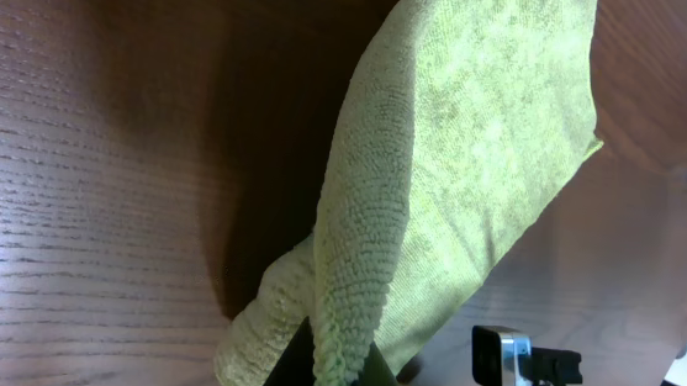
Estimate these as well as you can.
the spot at pixel 666,56 distance from lens	37 cm.
point-to-point distance the spot at pixel 506,9–the spot at pixel 666,56	25 cm.
the spot at pixel 506,9 range from camera	23 cm.
viewer distance to the spot at pixel 193,228	18 cm.
distance camera to the spot at pixel 535,40	25 cm.
